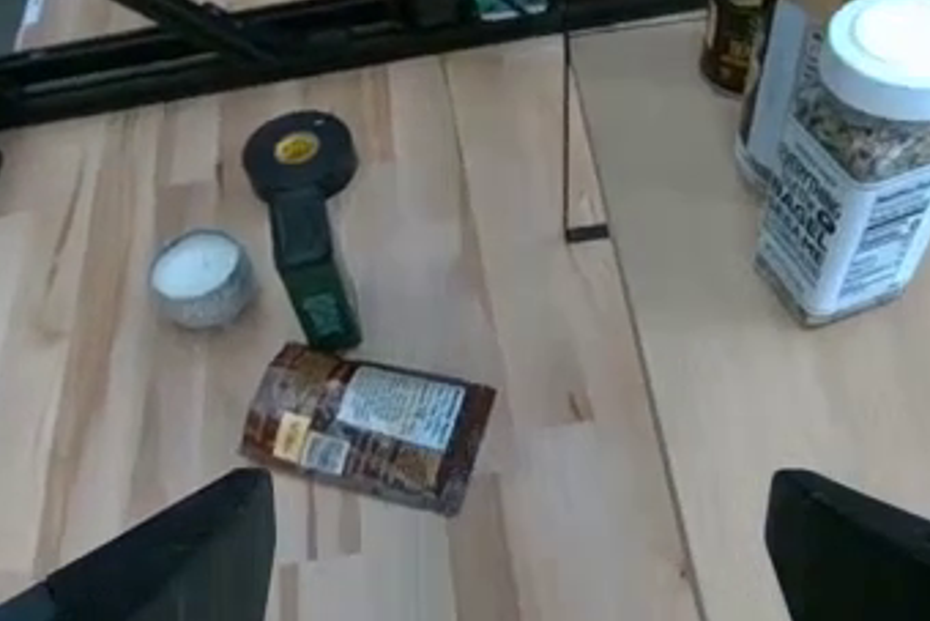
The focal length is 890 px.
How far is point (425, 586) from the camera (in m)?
0.435
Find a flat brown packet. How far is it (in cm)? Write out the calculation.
Position in the image: (370, 425)
Opposite edges: (255, 394), (474, 454)
Apparent size = √((474 - 255)² + (454 - 394)²) = 227 px
Physical size ≈ 12.5 cm
Depth = focal length · physical size / apparent size = 890 · 12.5 / 227 = 49.0 cm
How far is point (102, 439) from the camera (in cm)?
50.8
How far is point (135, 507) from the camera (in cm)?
47.9
